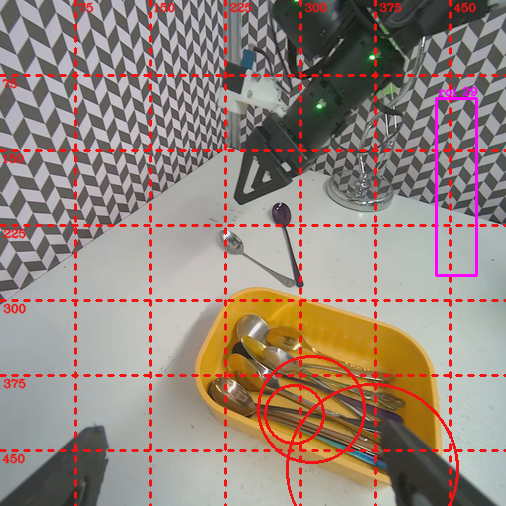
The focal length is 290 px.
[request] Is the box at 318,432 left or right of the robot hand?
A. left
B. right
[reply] B
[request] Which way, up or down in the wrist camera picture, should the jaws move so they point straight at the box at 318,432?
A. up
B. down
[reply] B
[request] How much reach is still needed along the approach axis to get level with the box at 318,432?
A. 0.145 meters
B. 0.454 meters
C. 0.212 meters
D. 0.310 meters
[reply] A
